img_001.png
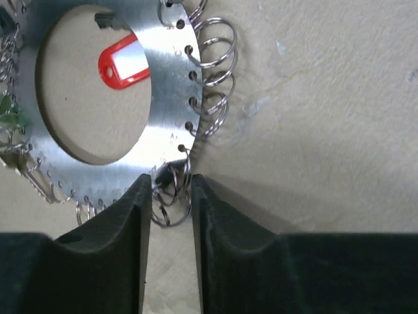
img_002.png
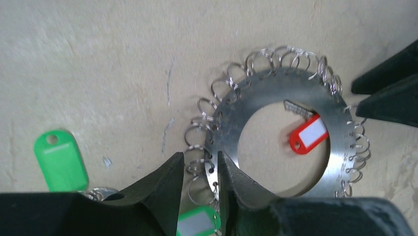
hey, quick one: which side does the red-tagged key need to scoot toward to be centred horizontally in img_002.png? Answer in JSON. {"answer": "left"}
